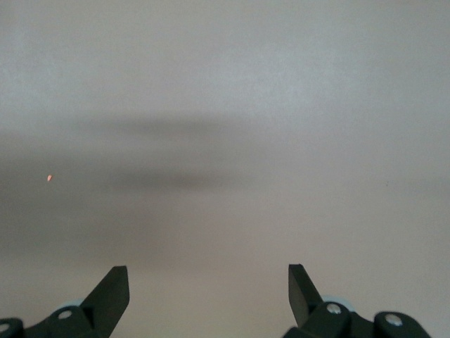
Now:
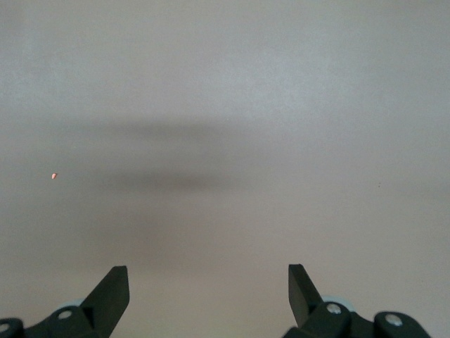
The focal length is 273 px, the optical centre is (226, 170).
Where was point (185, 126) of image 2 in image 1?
[185, 124]
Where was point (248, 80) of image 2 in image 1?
[250, 76]
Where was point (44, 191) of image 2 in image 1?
[41, 194]
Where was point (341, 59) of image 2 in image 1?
[347, 53]
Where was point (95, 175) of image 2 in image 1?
[93, 176]
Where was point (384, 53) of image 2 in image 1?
[392, 46]
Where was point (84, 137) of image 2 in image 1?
[80, 137]
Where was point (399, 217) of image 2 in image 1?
[406, 217]
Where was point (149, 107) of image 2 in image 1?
[147, 105]
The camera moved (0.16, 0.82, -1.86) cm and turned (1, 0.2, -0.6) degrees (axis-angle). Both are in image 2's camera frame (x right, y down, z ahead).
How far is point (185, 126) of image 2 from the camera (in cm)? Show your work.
Same point in image 1: (185, 124)
Lens distortion: small
Corrected for the turn = (185, 124) rotated by (-1, -0.2, 0.6) degrees = (185, 128)
Disparity in y = 128 - 126 = 2 px, too small to triangulate
Estimated depth ≈ 52.0 cm
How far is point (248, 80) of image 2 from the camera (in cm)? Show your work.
Same point in image 1: (250, 76)
Lens distortion: small
Corrected for the turn = (250, 76) rotated by (-1, -0.2, 0.6) degrees = (250, 82)
Disparity in x = 250 - 248 = 2 px, too small to triangulate
Estimated depth ≈ 49.8 cm
